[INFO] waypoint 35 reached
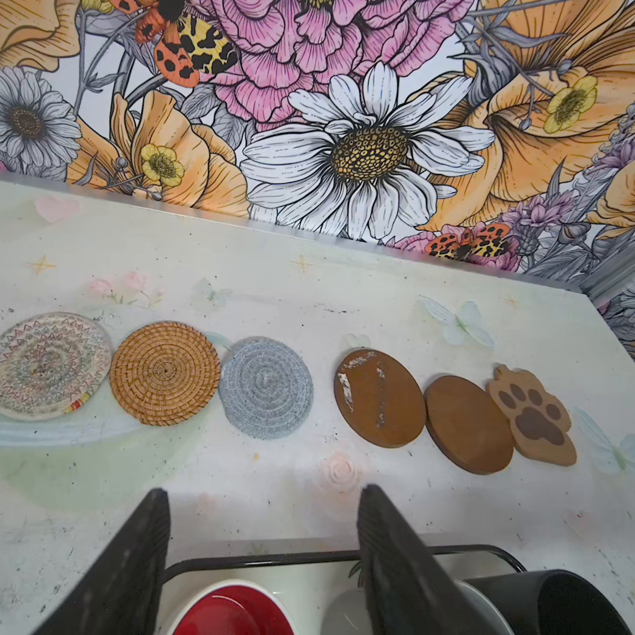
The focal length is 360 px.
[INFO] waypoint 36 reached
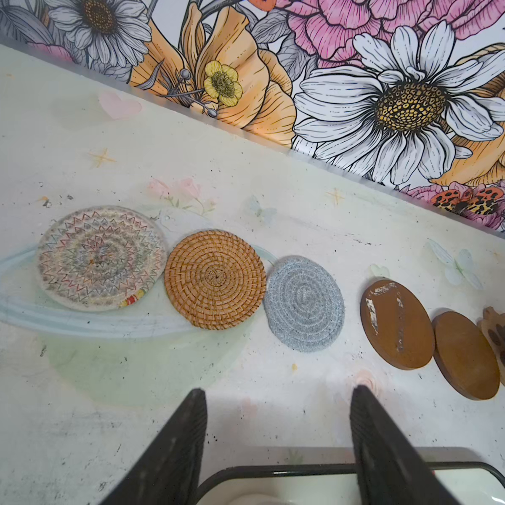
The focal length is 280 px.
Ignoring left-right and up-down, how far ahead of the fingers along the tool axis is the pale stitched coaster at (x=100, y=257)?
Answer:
about 17.4 cm
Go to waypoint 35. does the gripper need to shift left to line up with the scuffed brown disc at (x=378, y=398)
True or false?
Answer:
false
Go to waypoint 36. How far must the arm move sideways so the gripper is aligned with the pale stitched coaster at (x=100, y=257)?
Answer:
16.7 cm left
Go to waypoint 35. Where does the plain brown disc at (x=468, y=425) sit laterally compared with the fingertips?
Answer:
24.0 cm right
